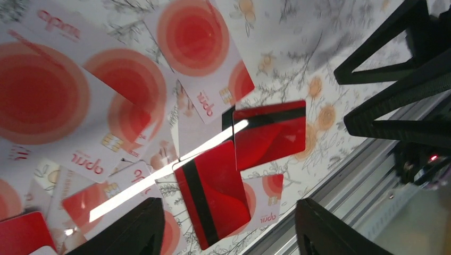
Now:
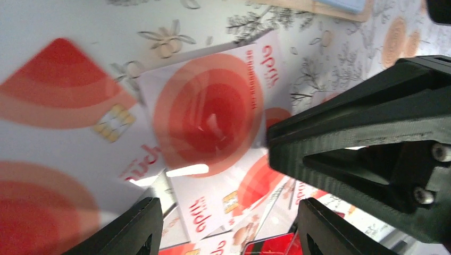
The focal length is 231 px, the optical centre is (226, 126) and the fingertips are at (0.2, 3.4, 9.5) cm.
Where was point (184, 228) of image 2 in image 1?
[81, 175]
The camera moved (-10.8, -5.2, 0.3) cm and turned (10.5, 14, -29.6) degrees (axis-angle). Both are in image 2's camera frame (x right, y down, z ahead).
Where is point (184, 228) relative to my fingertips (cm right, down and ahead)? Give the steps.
Same point in image 1: (81, 175)
Lens distortion: small
Corrected for the turn = (81, 175) rotated by (-10.5, -14, 29.6) degrees = (-38, 118)
Parallax in x = -38 - 184 = -222 px
Pixels from centre = -38 - 226 = -264 px
Depth = (focal length * move right - pixels from centre * move ahead) / parallax = (231 * (-10.8) - (-264) * 0.3) / (-222) = (-2494.8 - (-79.2)) / (-222) = -2415.6 / (-222) = 10.9 cm
Right of the camera = (x - centre x) * depth / focal length = (184 - 226) * 10.9 / 231 = -2.0 cm
Down from the camera = (y - centre y) * depth / focal length = (228 - 126) * 10.9 / 231 = 4.8 cm
Offset = (right, down, depth) - fingertips = (-2.0, 4.8, 10.9) - (0.2, 3.4, 9.5) = (-2.2, 1.4, 1.4) cm
If I closed now, would that point be between the fingertips? maybe
